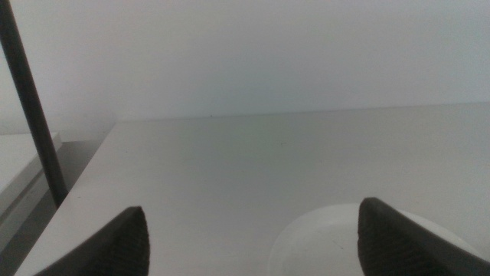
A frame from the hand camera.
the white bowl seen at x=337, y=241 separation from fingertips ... 249 mm
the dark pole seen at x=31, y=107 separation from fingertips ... 375 mm
